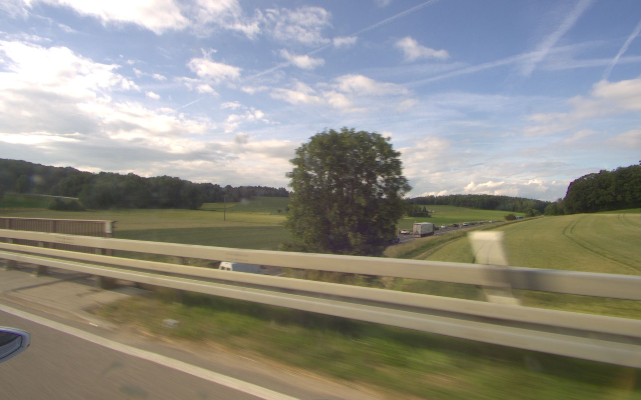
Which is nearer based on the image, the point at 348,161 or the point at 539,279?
the point at 348,161

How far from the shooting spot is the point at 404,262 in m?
48.4

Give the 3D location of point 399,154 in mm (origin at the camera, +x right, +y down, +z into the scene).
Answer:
(5981, -3758, 24922)

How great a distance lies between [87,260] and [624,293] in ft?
112

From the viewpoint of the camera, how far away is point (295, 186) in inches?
1030

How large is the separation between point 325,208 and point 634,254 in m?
44.7

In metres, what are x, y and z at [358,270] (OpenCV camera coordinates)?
(2.50, 4.08, 21.62)

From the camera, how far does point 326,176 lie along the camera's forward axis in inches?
978

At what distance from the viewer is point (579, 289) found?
89.7ft

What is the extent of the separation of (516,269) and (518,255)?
12.5m

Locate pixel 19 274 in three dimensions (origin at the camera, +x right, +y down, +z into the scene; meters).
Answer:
(-5.58, 1.22, 6.07)

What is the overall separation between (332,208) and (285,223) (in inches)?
162

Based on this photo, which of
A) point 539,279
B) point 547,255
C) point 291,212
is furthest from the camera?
point 547,255

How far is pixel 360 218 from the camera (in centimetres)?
2558

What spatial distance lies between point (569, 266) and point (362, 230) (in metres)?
29.0

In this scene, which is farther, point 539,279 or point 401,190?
point 539,279

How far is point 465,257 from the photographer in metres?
48.6

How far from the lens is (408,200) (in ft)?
81.3

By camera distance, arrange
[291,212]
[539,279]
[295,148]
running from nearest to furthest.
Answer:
[291,212] → [295,148] → [539,279]

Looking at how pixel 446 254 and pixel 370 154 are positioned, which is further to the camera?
pixel 446 254

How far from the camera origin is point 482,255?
49.8 meters

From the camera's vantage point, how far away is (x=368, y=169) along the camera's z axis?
2485cm

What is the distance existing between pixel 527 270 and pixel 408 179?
21932 millimetres
